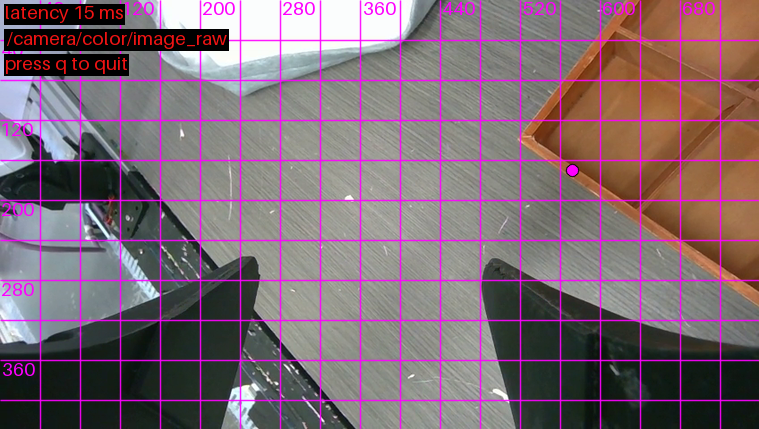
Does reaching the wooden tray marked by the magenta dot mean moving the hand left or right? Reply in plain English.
Right, no doubt.

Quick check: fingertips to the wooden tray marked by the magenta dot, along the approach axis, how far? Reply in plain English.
The wooden tray marked by the magenta dot: 10.7 centimetres.

